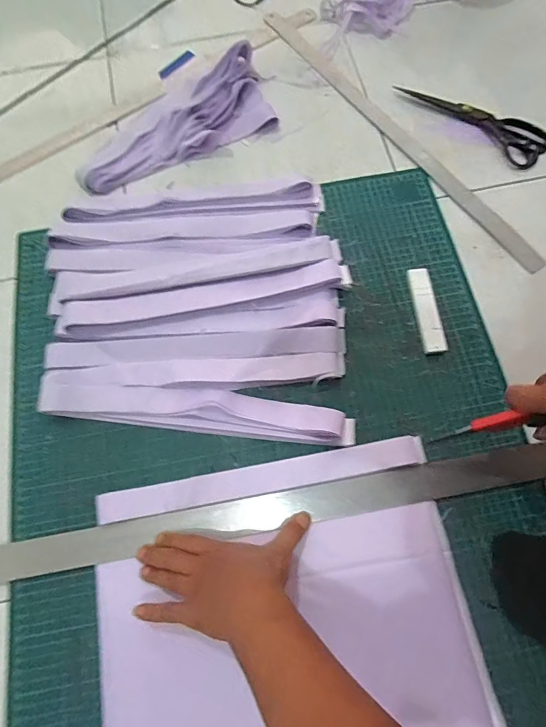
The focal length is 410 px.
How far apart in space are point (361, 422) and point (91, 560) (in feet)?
1.116

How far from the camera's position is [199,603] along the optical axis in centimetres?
37.0

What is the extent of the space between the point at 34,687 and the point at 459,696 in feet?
1.385

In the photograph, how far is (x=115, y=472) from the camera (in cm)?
48.0

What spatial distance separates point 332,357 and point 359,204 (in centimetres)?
24.4

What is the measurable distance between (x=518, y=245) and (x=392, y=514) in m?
0.407

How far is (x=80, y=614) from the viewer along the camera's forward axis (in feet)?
1.427

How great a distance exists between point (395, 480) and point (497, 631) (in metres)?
0.176

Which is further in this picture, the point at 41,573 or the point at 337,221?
the point at 337,221

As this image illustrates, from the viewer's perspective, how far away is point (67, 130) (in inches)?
25.59

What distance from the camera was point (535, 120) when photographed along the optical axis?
62.2cm

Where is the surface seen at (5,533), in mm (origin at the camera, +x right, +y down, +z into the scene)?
(-300, 191, 460)

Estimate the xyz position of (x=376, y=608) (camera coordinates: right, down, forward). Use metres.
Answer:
(0.108, 0.254, 0.426)

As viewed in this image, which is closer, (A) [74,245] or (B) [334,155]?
(A) [74,245]

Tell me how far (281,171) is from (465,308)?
1.080 ft

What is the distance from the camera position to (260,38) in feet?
2.333

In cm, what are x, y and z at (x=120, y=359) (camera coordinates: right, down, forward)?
(-18.8, -0.4, 50.8)

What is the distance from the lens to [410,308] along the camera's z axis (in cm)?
54.2

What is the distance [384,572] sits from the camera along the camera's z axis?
43.7 centimetres

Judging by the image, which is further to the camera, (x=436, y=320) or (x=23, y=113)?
(x=23, y=113)

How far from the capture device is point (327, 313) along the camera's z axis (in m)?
0.524

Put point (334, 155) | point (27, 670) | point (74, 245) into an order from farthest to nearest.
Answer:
point (334, 155)
point (74, 245)
point (27, 670)

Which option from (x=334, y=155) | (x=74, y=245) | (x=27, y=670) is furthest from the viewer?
(x=334, y=155)
